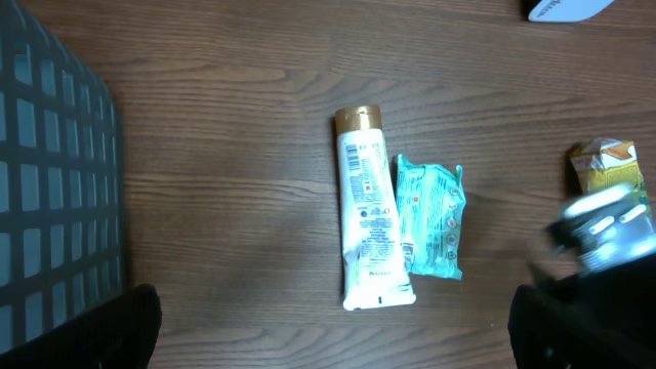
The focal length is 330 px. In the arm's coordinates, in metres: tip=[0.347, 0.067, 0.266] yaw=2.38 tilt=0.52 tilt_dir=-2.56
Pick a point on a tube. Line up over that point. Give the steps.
Tube: pixel (369, 219)
Spot straight below the gripper: (295, 228)
Gap right in the image ≈ 0.073 m
Gap up in the image ≈ 0.012 m
Image right, in the arm's axes = (cos(yaw), sin(yaw)) = (cos(2.38), sin(2.38)) = (-0.724, 0.690)
Image up, in the arm's axes = (-sin(yaw), cos(yaw)) = (-0.690, -0.724)
Move = gap right * image right + gap up * image up = 0.073 * (-0.724, 0.690) + 0.012 * (-0.690, -0.724) = (-0.061, 0.042) m
Goal = tip + move = (0.347, 0.067) + (-0.061, 0.042) = (0.286, 0.109) m
Distance to move = sqrt((-0.061)^2 + 0.042^2) = 0.074 m
Lined up to begin with (within 0.02 m)? 0.074 >= 0.02, so no
